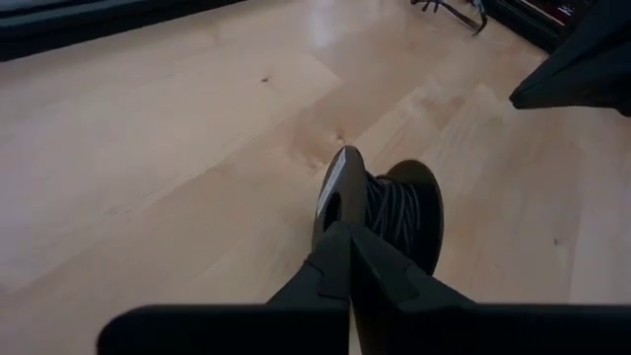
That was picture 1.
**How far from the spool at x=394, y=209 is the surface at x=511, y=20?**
46.6 cm

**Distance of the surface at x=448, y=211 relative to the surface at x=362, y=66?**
15.3 cm

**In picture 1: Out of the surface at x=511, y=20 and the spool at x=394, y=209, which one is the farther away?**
the surface at x=511, y=20

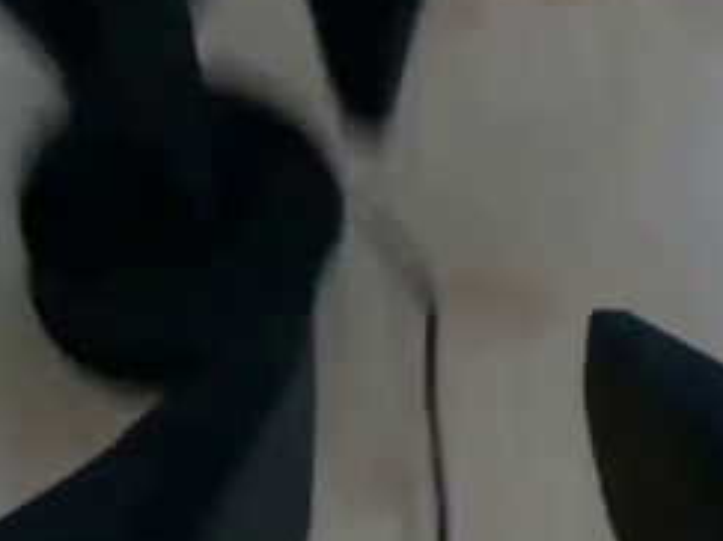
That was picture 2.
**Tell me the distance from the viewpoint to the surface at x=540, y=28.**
35.0 cm

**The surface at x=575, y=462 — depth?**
26.5 cm

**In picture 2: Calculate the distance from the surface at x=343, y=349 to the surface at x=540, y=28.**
15.6 cm

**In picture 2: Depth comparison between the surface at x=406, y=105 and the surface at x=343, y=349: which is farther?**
the surface at x=406, y=105

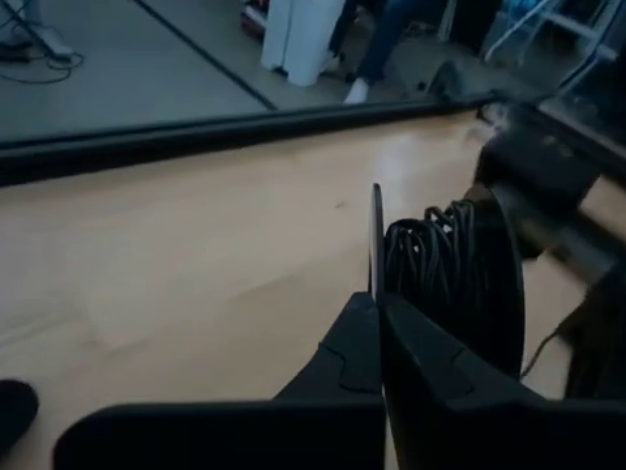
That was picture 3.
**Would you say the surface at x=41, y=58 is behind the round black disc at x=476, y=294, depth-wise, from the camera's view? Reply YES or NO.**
YES

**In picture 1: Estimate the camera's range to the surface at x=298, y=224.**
17.9 cm

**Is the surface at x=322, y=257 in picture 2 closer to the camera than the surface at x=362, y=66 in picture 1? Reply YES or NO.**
YES

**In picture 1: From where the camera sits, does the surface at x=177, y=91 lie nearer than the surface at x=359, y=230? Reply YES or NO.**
NO

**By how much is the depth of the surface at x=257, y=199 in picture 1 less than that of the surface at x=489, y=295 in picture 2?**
10.6 cm

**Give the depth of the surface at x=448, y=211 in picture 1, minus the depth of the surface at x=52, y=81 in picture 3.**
-168.9 cm

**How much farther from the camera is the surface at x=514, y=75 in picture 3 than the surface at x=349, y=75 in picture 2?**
366.7 cm

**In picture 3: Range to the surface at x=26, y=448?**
15.5 cm

